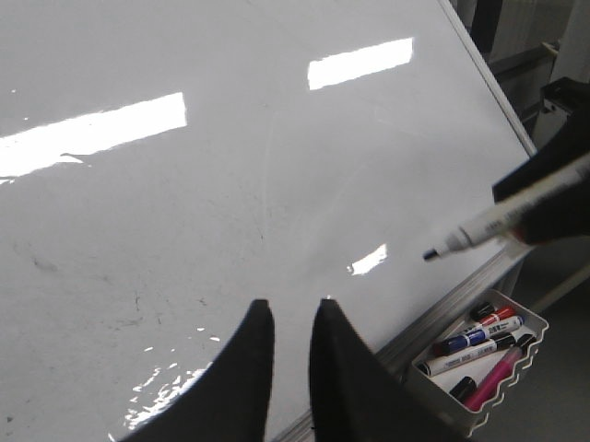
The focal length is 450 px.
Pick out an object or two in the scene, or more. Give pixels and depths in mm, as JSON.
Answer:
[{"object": "tray", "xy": [532, 352], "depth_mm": 571}]

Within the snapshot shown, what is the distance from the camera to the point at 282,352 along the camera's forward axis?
0.278m

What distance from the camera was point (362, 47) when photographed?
43.0cm

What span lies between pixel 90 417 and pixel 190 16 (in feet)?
0.851

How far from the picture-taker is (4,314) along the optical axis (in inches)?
8.35

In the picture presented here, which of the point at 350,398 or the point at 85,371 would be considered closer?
the point at 350,398

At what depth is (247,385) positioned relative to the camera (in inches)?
2.93

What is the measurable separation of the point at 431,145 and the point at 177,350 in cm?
31.1

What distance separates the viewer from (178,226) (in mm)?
270

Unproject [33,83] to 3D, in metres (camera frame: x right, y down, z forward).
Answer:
(-0.144, -0.066, 0.253)

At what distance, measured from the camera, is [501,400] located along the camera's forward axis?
1.676 ft

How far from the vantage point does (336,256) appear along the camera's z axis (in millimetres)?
329

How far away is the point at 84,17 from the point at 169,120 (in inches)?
3.11

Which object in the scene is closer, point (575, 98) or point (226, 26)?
point (575, 98)

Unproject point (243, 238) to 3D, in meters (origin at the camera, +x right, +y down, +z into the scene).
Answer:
(-0.033, 0.023, 0.290)

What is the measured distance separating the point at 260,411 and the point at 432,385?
1.561ft

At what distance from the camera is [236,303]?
27.3cm

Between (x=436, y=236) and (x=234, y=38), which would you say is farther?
(x=436, y=236)
